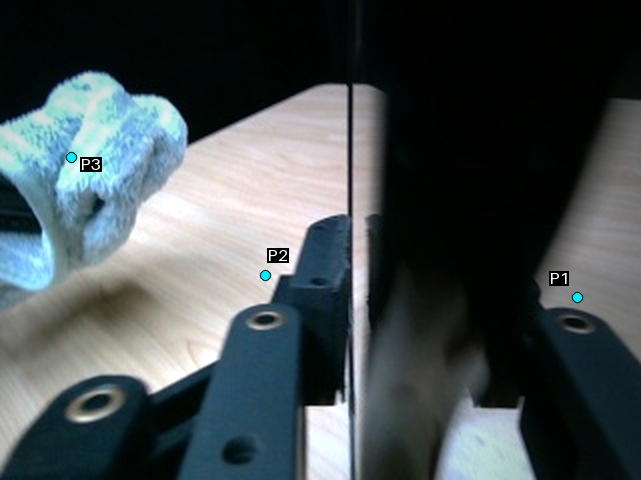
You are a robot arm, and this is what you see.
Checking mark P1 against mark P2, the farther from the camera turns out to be mark P2.
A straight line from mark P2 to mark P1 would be 20 centimeters long.
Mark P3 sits 20 centimeters from the camera.
